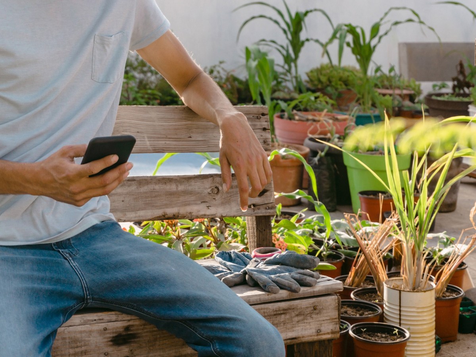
What's the camera's distance to the surface at column 48, row 276? Answer in m. No need to be exact.
Roughly 2.0 m
Find how much deeper the green plastic pot at column 365, row 176 is than the wooden plank at column 183, row 198 in this image. Answer in m. No need to be exact.
Roughly 1.3 m
Give me the direct distance from the green plastic pot at column 365, row 176 to the pair of gardening gloves at column 266, row 270. Answer in m. No need to be exact.
Roughly 1.6 m
Of the gardening glove at column 283, row 278 and the terracotta pot at column 309, row 126, which one is farther from the camera?
The terracotta pot
Camera distance of the surface at column 108, row 15? Answer in m. No need to be exact.
Roughly 2.2 m
What's the 3D distance the wooden plank at column 183, row 198 to the black plastic nursery pot at column 329, row 173? Answer in m. No need to be exact.
Roughly 1.6 m
